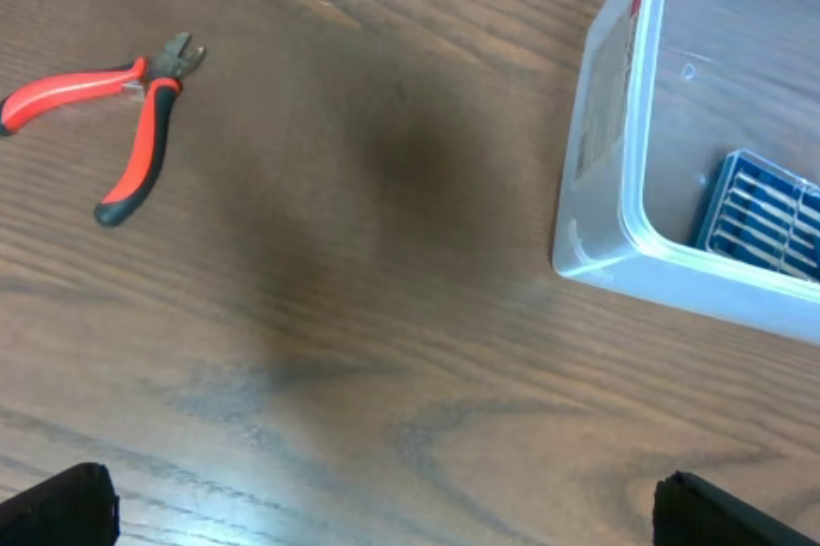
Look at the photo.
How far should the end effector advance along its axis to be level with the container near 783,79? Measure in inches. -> 11.9 in along the approach axis.
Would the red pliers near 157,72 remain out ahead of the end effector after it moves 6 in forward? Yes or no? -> Yes
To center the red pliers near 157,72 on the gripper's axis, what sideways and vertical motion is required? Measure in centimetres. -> Go 12.0 cm left and 5.4 cm up.
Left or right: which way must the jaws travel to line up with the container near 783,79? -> The container near 783,79? right.
